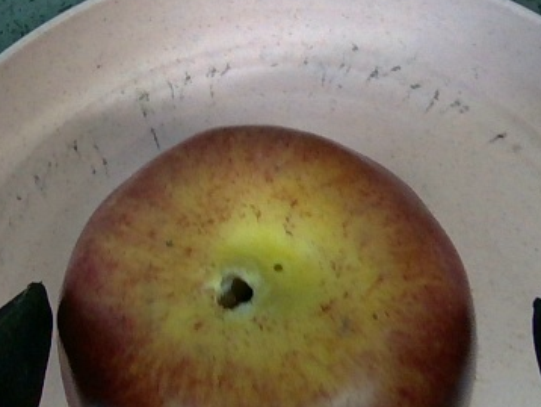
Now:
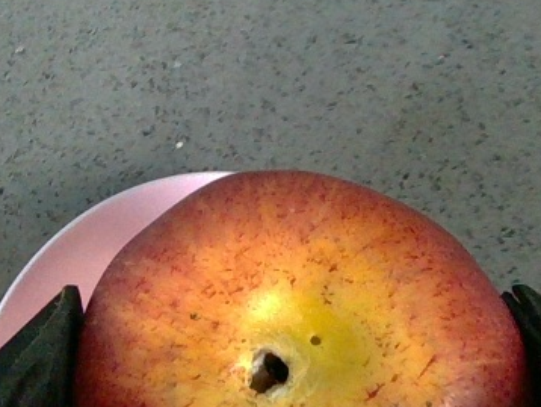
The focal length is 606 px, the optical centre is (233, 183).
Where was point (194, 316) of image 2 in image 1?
moved
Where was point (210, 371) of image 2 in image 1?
moved
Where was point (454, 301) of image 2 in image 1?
moved
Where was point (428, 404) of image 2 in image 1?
moved
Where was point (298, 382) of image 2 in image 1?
moved
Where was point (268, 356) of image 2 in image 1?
moved
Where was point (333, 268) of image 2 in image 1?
moved
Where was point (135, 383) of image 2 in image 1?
moved
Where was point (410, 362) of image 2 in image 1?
moved
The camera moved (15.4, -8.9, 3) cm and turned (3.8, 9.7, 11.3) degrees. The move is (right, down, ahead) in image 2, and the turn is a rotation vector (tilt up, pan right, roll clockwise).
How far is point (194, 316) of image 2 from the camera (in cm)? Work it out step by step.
Match in image 1: it moved, so can't triangulate
Estimated depth ≈ 8.2 cm
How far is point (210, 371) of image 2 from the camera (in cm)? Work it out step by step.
Match in image 1: it moved, so can't triangulate
Estimated depth ≈ 7.9 cm
